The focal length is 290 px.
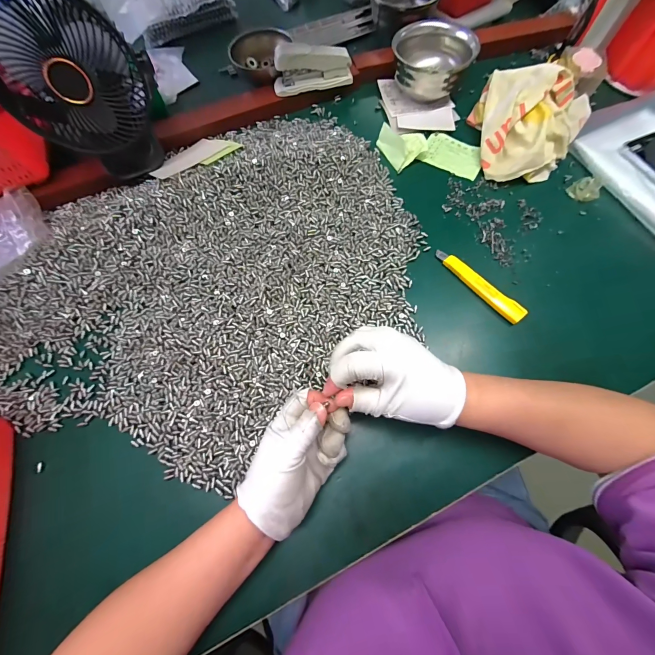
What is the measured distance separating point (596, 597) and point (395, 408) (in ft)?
0.553

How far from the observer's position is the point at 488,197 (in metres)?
0.419

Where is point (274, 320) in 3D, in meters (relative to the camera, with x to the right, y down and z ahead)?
(-0.064, -0.008, 0.357)

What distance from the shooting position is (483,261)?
1.264 ft

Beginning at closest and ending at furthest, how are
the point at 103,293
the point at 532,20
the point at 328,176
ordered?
1. the point at 103,293
2. the point at 328,176
3. the point at 532,20

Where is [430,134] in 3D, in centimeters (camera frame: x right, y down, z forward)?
(16.2, -30.4, 46.0)

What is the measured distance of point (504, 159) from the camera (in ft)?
1.378

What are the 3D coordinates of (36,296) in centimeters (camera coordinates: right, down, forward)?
(-36.4, -3.8, 36.7)

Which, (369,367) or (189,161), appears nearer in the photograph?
(369,367)

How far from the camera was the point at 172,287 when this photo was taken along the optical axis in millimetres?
378

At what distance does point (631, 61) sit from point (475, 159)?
0.274 meters

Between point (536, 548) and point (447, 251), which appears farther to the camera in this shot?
point (447, 251)

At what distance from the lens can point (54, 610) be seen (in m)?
0.309

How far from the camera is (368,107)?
49.3 centimetres

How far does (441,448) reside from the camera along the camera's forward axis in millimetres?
311

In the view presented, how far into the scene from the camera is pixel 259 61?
0.519 metres

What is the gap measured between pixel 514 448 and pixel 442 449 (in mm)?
68

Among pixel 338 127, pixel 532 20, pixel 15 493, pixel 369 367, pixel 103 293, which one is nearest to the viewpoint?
pixel 369 367

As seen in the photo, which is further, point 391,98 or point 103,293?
point 391,98

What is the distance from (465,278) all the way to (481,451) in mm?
202

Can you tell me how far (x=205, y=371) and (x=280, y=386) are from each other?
8.7 centimetres

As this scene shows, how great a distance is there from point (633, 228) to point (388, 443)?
43.5cm

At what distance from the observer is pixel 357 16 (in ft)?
1.857
